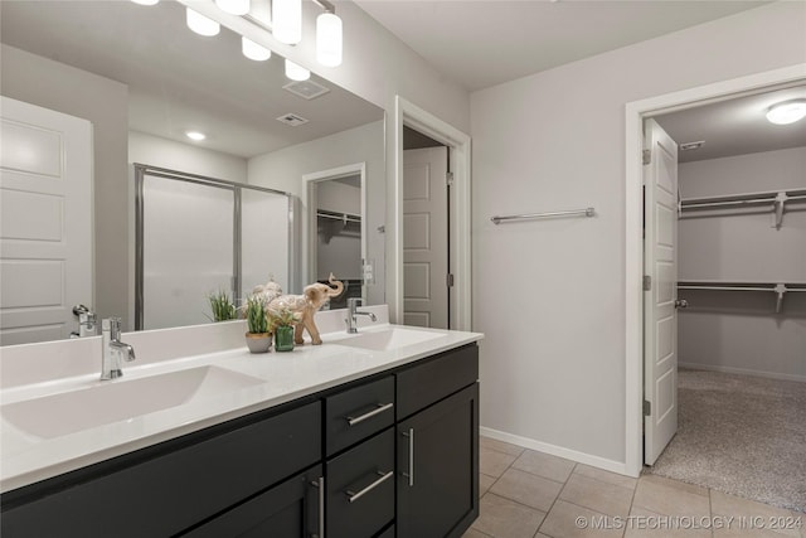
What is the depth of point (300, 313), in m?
1.522
